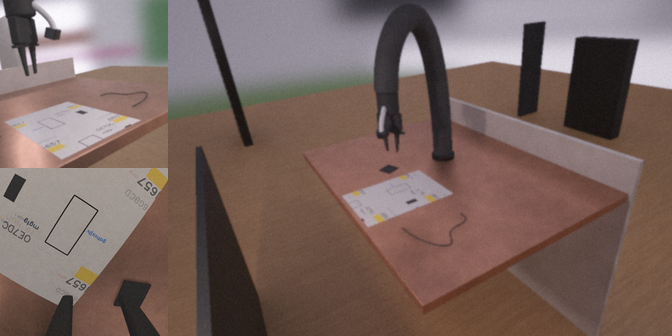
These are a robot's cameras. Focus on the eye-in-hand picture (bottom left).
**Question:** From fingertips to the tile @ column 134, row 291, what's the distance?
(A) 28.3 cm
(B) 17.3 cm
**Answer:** B

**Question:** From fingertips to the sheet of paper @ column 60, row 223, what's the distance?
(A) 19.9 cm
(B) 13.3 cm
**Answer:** B

